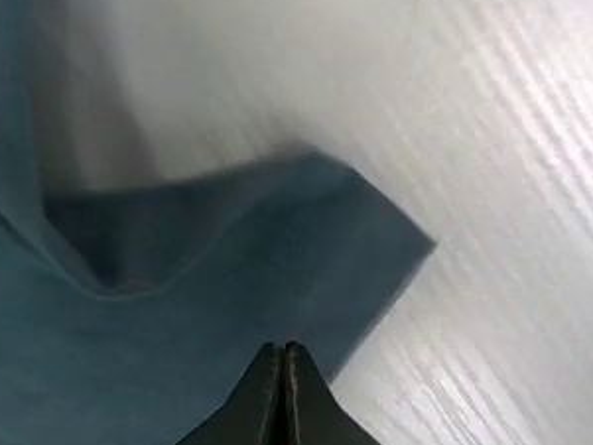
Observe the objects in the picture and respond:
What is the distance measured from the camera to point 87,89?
0.657 feet

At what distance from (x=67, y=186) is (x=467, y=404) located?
0.400 feet

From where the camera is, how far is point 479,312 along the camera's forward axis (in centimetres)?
19.9

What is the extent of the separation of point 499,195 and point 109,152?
101mm

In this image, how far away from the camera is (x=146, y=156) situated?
0.202m

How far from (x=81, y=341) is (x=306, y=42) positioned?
10.0 cm

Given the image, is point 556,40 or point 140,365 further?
point 140,365

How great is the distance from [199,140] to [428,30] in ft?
0.206

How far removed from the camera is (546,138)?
0.190m

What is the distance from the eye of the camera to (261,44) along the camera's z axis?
19.3 centimetres

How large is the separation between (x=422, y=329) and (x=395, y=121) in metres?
0.055

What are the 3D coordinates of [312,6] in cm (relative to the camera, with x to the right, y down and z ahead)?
(0.4, -5.2, 19.0)

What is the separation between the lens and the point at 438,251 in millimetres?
198

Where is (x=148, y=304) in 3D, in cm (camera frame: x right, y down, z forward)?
(-4.0, 2.2, 20.6)

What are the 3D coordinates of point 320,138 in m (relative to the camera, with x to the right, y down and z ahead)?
(0.006, -0.021, 0.196)

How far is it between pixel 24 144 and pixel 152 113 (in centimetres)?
3.3

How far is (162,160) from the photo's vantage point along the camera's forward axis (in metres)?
0.201

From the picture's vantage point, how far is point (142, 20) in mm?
196

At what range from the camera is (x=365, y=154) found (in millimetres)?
195
